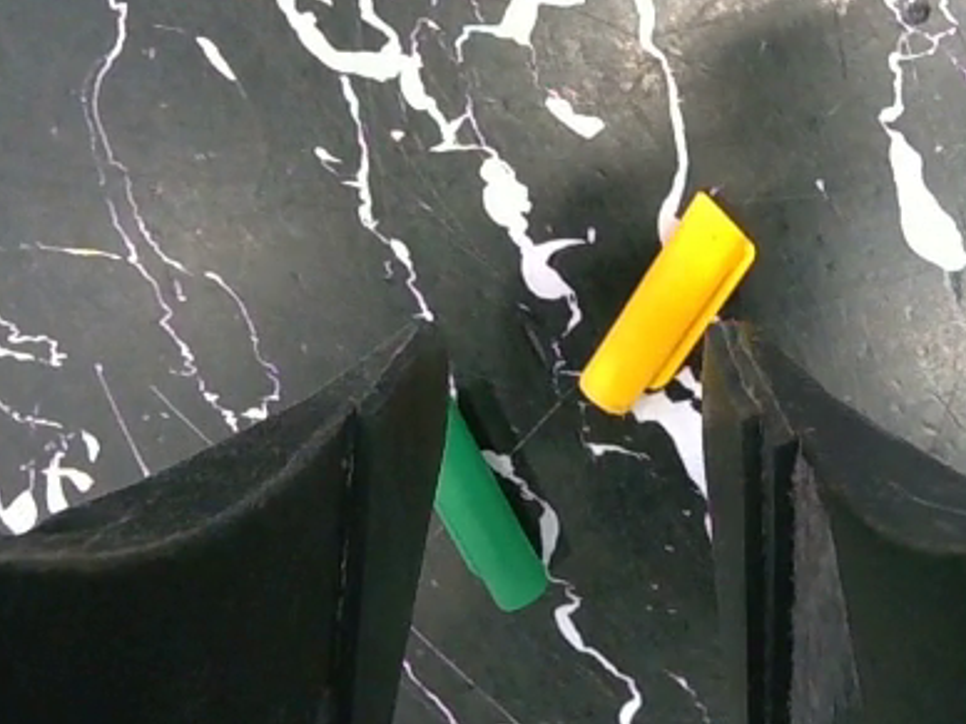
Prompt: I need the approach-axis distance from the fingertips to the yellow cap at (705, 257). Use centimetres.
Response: Approximately 2.1 centimetres.

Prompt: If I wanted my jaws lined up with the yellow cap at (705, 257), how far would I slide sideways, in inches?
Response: Right by 0.9 inches.

